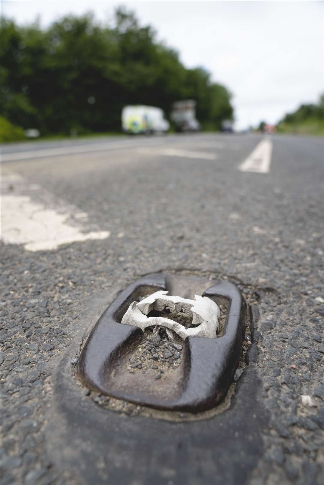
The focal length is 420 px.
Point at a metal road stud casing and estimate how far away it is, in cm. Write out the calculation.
Pixel: (196, 355)
Opposite edges: (76, 368), (243, 329)
Span in pixels = sqrt((243 - 76)^2 + (368 - 329)^2) = 171 px
Physical span: about 18.5 cm
Distance from the camera = focal length * physical span / span in pixels = 420 * 18.5 / 171 = 45.4 cm
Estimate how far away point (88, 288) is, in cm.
52.5
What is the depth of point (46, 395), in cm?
44.0
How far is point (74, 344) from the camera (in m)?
0.472
